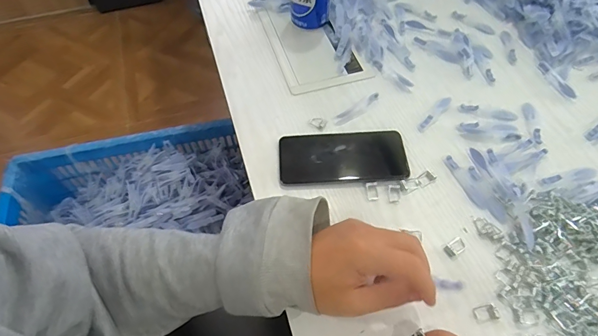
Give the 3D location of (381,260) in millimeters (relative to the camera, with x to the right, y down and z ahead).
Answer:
(72, 81, 328)

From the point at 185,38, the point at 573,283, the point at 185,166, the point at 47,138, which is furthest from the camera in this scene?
the point at 185,38

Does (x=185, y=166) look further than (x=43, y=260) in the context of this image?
Yes

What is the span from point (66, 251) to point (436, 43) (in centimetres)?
57.5

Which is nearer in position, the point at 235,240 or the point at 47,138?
the point at 235,240

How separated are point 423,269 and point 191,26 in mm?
1747

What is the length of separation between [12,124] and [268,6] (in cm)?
122.4

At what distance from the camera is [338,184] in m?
0.47

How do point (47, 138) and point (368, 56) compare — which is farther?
point (47, 138)

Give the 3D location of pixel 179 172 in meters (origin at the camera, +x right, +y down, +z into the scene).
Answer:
(-0.281, 0.010, 0.885)

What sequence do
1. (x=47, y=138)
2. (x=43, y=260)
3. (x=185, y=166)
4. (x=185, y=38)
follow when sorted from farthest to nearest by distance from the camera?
(x=185, y=38) > (x=47, y=138) > (x=185, y=166) > (x=43, y=260)

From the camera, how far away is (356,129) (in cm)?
50.7

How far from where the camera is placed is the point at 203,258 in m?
0.37

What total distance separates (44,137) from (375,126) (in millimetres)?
1337

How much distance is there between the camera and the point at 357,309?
1.091 feet

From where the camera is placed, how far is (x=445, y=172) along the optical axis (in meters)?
0.48

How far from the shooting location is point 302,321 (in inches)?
15.05

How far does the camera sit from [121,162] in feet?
3.09

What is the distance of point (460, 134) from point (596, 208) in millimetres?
172

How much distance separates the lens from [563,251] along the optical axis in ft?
1.34

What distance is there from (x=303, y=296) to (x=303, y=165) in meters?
0.17

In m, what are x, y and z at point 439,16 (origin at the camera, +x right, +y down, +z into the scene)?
(0.242, -0.261, 0.647)

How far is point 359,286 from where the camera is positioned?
33.7 cm
